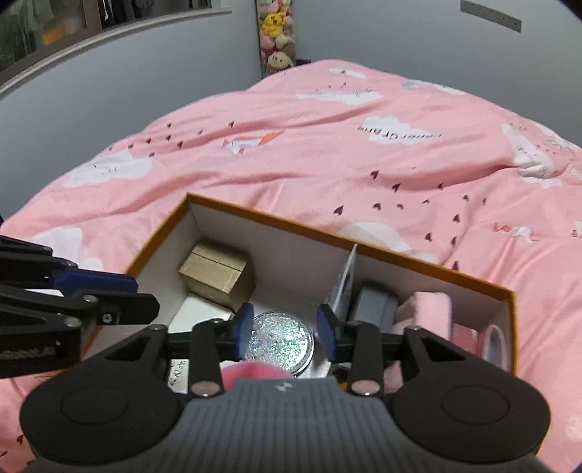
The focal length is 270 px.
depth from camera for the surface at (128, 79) I'd estimate 102.3 cm.
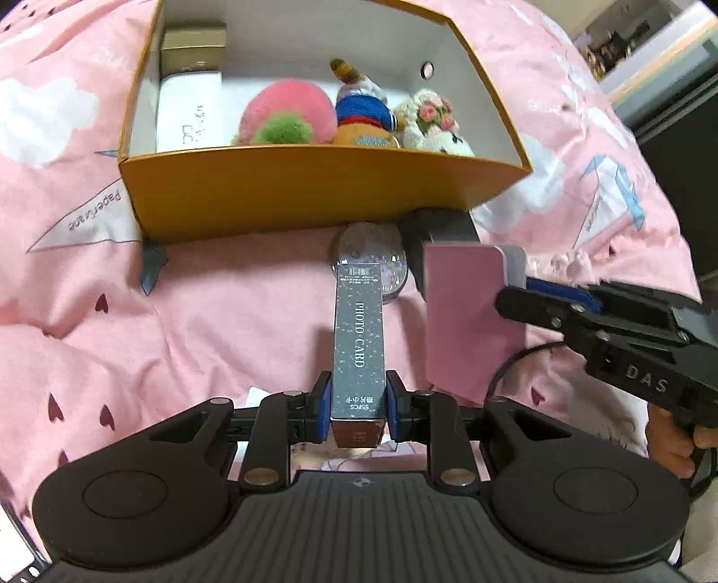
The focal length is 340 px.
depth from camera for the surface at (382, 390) I'd estimate 13.3 cm.
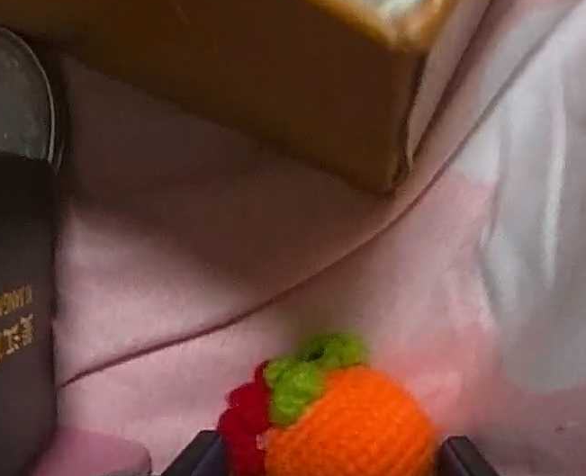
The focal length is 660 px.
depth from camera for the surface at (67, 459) I'd estimate 15.0 cm.
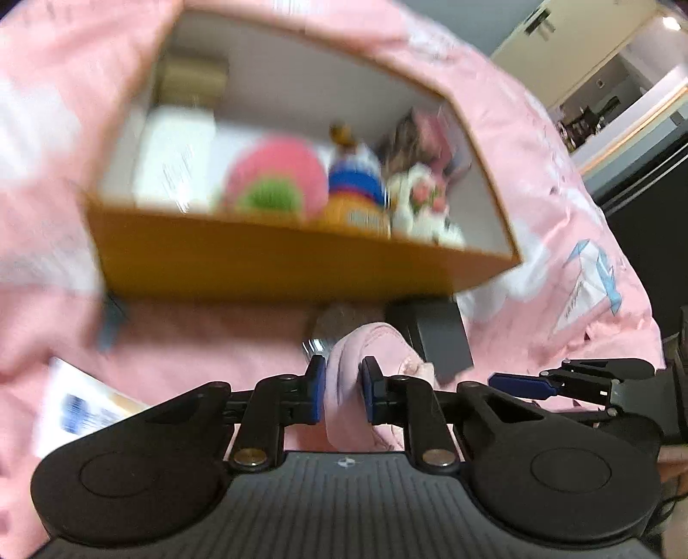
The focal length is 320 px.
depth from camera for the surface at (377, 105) I'd estimate 31.4 cm.
